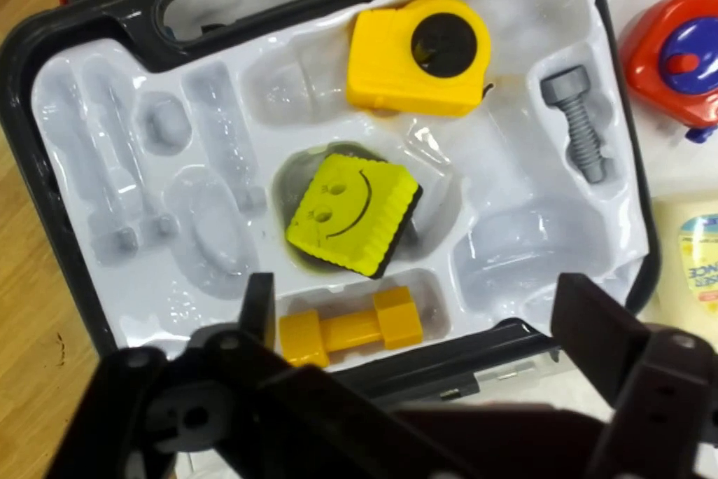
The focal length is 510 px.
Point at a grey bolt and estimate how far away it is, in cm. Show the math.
Location: (579, 124)
Opposite edges: (562, 72), (583, 175)
Size in the image = sqrt((583 - 562)**2 + (175 - 72)**2) = 105 px
Real size ~ 4.8 cm
Depth = focal length * real size / size in the image = 510 * 4.8 / 105 = 23.3 cm
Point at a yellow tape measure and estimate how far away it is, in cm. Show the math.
Location: (421, 55)
Opposite edges: (351, 46), (490, 61)
Size in the image = sqrt((490 - 351)**2 + (61 - 46)**2) = 140 px
Real size ~ 6.3 cm
Depth = focal length * real size / size in the image = 510 * 6.3 / 140 = 22.9 cm
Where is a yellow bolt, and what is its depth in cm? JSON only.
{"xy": [352, 330], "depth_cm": 24.7}
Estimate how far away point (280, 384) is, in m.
0.093
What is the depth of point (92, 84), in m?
0.240
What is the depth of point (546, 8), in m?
0.239
